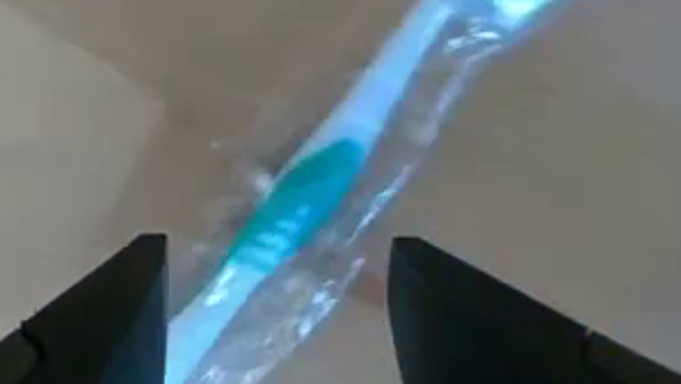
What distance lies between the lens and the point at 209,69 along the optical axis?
145 millimetres

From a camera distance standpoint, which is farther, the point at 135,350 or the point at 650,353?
the point at 650,353

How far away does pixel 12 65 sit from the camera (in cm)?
14.5

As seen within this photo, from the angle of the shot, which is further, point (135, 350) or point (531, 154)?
point (531, 154)

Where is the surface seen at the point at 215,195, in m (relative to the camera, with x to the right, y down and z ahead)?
(-0.027, 0.001, 0.155)

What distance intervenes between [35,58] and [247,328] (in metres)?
0.07

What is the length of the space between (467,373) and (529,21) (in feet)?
0.26

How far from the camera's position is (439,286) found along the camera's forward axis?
0.09 metres

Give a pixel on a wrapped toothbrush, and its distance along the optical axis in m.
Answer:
(405, 78), 0.146 m

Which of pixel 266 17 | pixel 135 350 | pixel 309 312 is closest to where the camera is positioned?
pixel 135 350

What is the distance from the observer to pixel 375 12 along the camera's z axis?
0.14m

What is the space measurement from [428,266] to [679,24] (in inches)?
3.06

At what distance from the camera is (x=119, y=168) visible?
15.3cm

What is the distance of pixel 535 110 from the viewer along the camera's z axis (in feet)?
0.48

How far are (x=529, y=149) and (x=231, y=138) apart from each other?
0.06 metres

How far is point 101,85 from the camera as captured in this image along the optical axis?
14.6 centimetres

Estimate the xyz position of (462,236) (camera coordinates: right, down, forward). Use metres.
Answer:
(0.024, 0.009, 0.158)

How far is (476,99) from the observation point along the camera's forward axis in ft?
0.48
